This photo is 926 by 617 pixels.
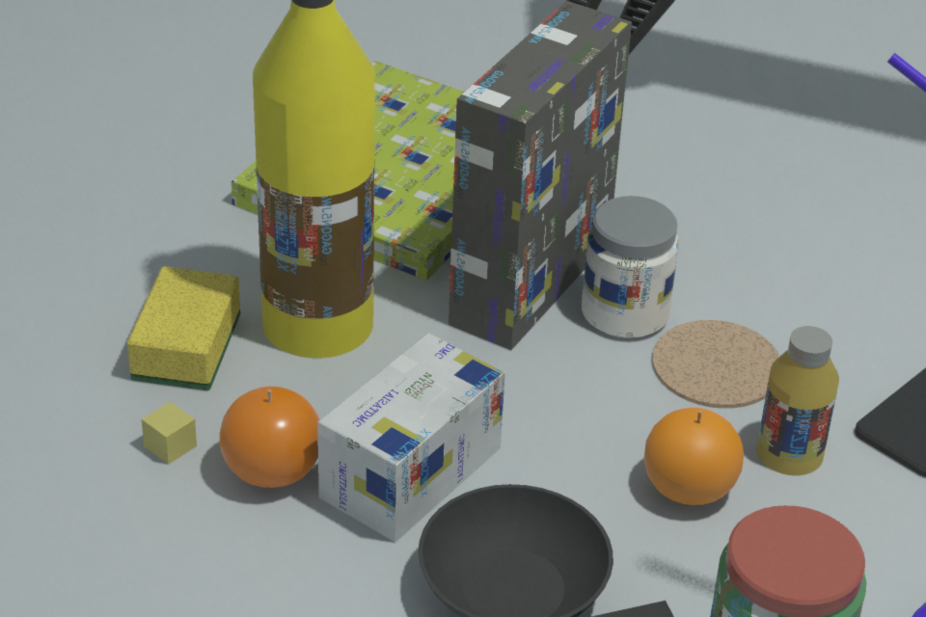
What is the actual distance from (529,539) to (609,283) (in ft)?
0.80

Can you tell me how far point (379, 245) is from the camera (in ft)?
5.34

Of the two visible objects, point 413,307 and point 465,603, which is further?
point 413,307

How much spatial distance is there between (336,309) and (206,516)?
201 mm

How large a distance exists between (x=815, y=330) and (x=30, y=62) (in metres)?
0.83

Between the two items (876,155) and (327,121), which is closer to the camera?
(327,121)

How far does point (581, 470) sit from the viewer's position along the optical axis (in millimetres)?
1455

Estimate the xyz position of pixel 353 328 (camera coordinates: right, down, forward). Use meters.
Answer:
(-0.085, 0.015, 1.538)

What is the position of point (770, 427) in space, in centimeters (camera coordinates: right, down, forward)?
(22.3, 8.7, 144.4)

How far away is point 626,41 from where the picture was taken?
1539 millimetres

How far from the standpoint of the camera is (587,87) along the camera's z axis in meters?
1.50

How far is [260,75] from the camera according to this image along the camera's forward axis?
1412mm

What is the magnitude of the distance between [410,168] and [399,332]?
0.19m

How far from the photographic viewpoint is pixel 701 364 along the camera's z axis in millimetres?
1546

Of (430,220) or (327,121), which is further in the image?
(430,220)

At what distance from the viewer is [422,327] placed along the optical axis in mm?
1576

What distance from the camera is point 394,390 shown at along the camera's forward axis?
1403mm
